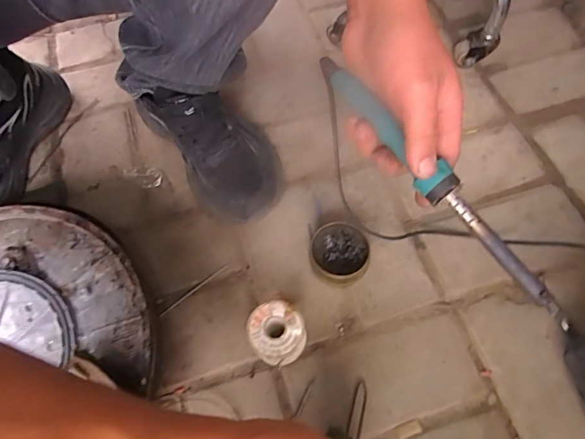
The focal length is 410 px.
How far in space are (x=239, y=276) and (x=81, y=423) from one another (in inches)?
10.37

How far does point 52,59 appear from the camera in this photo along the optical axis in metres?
0.637

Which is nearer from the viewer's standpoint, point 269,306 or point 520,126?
point 269,306

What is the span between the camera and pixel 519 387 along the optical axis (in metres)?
0.389

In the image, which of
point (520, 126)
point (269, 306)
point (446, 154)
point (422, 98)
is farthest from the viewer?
point (520, 126)

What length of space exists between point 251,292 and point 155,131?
27.0 centimetres

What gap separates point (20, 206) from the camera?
1.428ft

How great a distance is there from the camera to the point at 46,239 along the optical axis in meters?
0.425

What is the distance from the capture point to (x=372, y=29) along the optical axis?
264 millimetres

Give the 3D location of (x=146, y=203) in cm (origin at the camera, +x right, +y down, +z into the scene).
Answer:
(-18.5, -2.0, 52.0)

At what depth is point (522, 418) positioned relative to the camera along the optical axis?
1.240 feet

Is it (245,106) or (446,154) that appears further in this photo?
(245,106)

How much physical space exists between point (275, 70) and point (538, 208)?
40.6cm

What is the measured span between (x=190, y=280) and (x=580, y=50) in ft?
2.147

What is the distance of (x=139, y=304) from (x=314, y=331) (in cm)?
17.8

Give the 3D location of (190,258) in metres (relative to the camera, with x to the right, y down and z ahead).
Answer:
(-0.120, 0.046, 0.481)

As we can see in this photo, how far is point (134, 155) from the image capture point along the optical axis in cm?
55.1

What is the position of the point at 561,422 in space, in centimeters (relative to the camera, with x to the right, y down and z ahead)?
(25.1, 18.9, 37.2)

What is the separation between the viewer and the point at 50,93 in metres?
0.563

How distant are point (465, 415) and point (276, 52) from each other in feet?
1.776

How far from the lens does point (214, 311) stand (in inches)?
17.70

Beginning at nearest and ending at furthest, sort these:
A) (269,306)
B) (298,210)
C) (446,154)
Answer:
1. (446,154)
2. (269,306)
3. (298,210)

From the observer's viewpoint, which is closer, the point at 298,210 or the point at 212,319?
the point at 212,319
